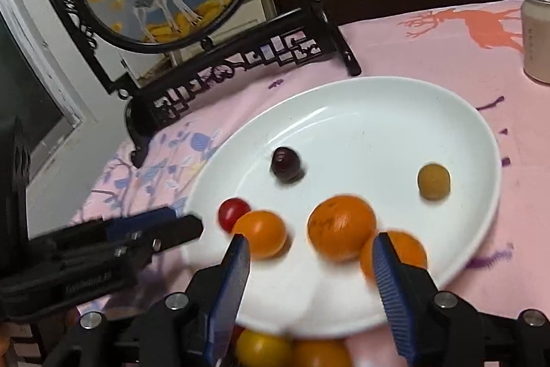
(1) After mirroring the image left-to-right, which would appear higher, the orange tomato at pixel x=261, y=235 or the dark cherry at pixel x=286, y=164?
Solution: the dark cherry
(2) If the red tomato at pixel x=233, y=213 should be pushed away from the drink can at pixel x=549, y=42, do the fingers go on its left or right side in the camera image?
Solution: right
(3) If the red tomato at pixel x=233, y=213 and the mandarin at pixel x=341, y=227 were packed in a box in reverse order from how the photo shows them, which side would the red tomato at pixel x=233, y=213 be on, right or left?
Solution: right
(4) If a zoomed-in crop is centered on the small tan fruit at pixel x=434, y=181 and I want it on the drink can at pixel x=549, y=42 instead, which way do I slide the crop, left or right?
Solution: right
